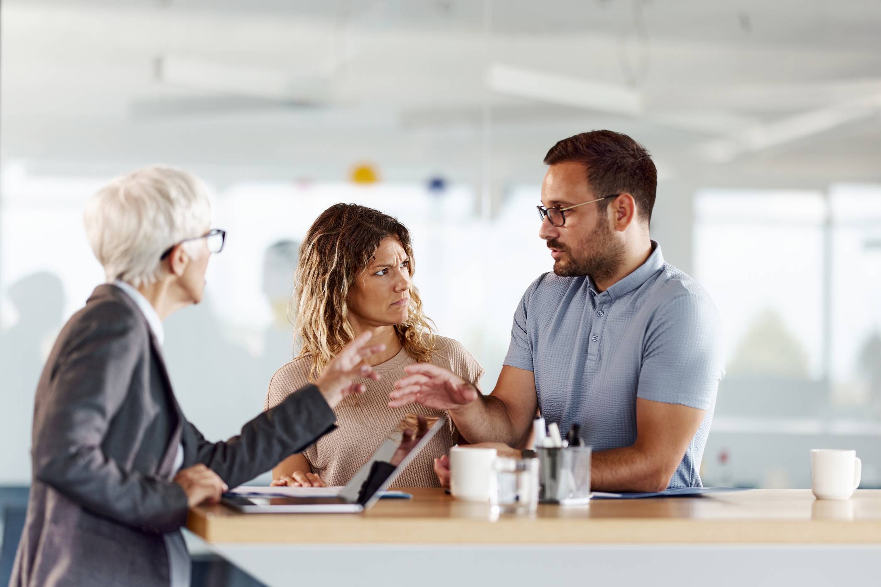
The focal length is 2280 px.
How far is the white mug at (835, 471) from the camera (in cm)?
429.9
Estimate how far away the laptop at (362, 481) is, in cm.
403.4
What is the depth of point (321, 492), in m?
4.209
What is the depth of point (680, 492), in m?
4.329
